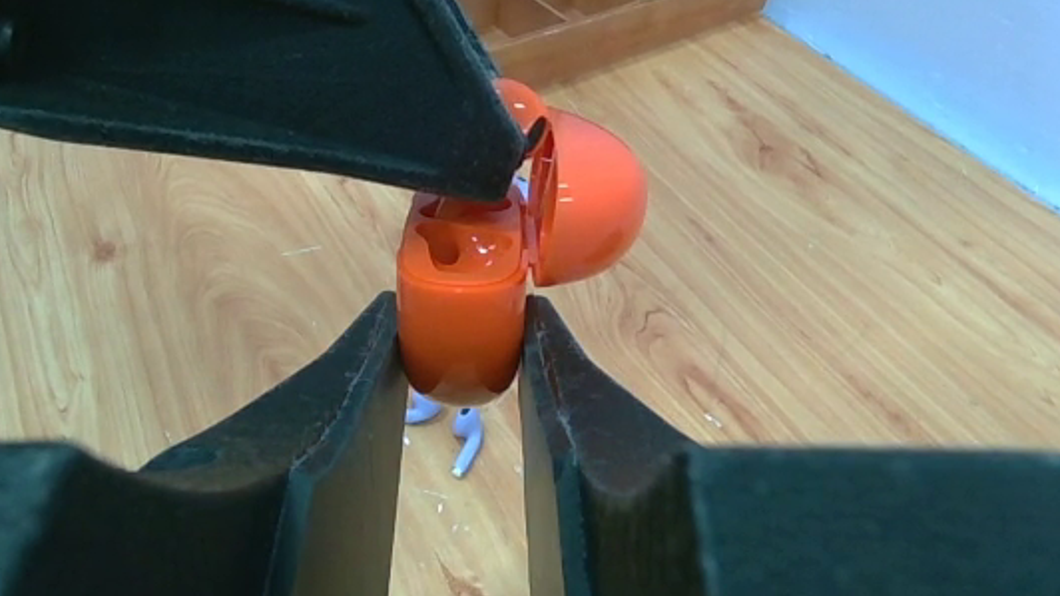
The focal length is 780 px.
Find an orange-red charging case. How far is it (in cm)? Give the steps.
Position in the image: (471, 256)
Edges: (409, 377), (593, 124)
Span in the image = √((593 − 409)² + (377 − 124)²) = 313 px
Physical span ≈ 5.0 cm
Distance = focal length × physical span ÷ span in the image = 780 × 5.0 ÷ 313 = 12.5 cm
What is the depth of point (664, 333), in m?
0.422
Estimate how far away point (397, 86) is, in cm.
11.3
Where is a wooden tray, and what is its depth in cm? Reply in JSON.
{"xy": [554, 22], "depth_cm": 58.5}
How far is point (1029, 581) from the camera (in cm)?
3.1
